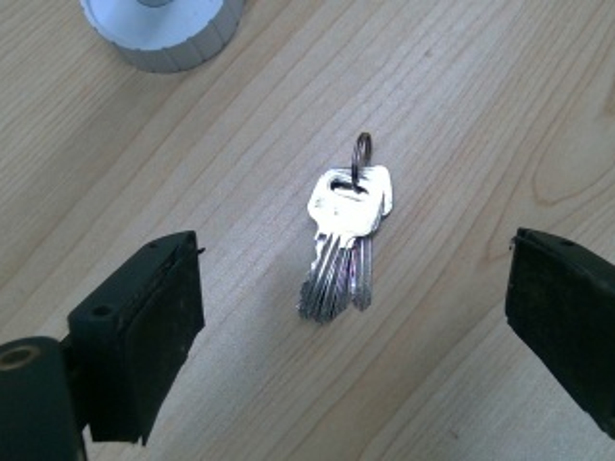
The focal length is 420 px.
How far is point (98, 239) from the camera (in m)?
0.158
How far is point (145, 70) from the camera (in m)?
0.164
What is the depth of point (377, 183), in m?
0.149
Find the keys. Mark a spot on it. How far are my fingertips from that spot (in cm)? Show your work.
Where the fingertips would meet: at (347, 258), depth ≈ 11.4 cm
Keys: at (344, 239), depth ≈ 14.4 cm
Ahead = object depth - fingertip depth = 14.4 - 11.4 = 3.0 cm
Right of the fingertips ≈ 0.2 cm
Down from the fingertips ≈ -0.5 cm
Straight-line distance = √(ahead² + right² + down²) = √(3.0² + 0.2² + (-0.5)²) = 3.0 cm
